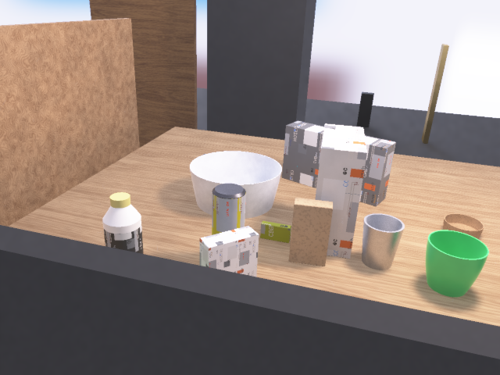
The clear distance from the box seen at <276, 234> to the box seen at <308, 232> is 35 mm.
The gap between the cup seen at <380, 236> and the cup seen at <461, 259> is 39 mm.
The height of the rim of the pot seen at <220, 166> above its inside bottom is 78 mm.
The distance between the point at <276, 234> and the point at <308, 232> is 97 mm.
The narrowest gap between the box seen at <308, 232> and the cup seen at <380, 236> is 56 mm.
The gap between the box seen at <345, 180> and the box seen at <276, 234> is 38 mm.
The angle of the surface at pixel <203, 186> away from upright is 9 degrees.
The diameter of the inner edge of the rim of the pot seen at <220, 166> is 192 mm.
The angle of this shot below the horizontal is 24 degrees.
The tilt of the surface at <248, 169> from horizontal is 80 degrees.
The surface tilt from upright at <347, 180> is 0 degrees.
